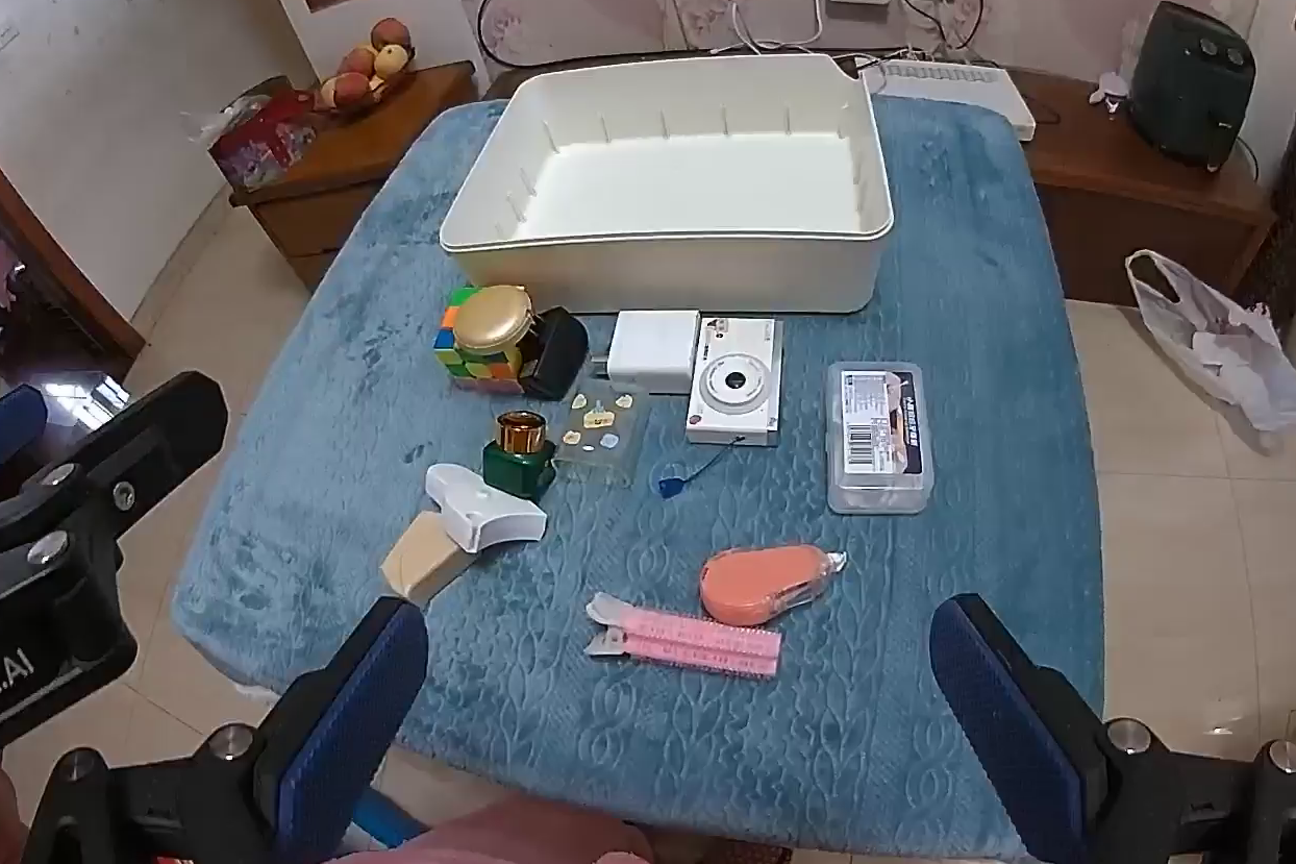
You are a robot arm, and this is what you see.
To start with the rightmost of the two items in the image, which should the arm pick up, the orange tape dispenser or the white gadget?
=> The orange tape dispenser.
If detections are sorted by top-left-origin y in descending order, which comes first, the white gadget or the white charger?
=> The white gadget.
Suppose a straight sweep across the picture passes the beige block @ (426, 556) and then the pink clip. Does it end on the right or left side?
=> Right.
Were the orange tape dispenser and the beige block @ (426, 556) swapped, would the camera then see the beige block @ (426, 556) to the right or left of the orange tape dispenser?
=> Right.
With y measured downward from the top of the image, whose center has the higher y number, the white charger or the orange tape dispenser?
=> The orange tape dispenser.
If the image were mirrored left-to-right, which side would the pink clip be on relative to the white gadget, right or left?
=> Left.
